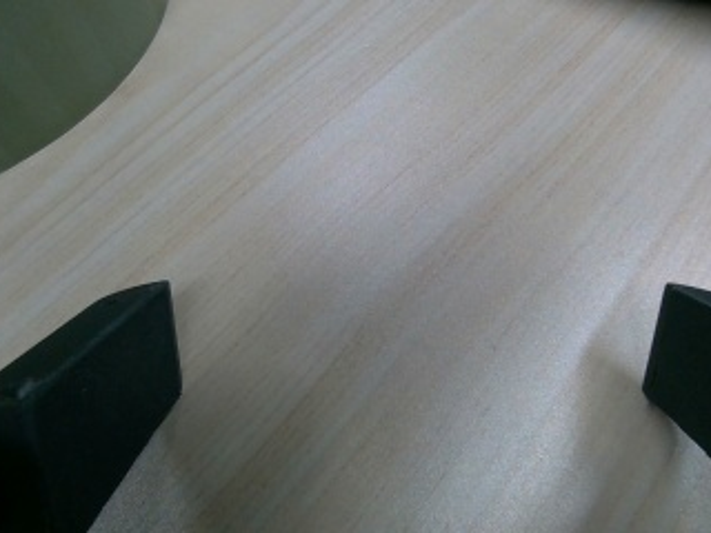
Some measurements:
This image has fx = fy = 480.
How much extra distance from the camera does pixel x=154, y=200 have compared with pixel x=285, y=447 (m)?
=> ~0.026 m.
How much extra distance from the camera does pixel x=412, y=196 have compared with pixel x=636, y=391 (m)?
=> ~0.022 m.
i need the depth for pixel x=576, y=274
Answer in m.
=> ~0.107 m.
Need depth of pixel x=449, y=203 from the camera. Answer in m.
=> ~0.116 m.
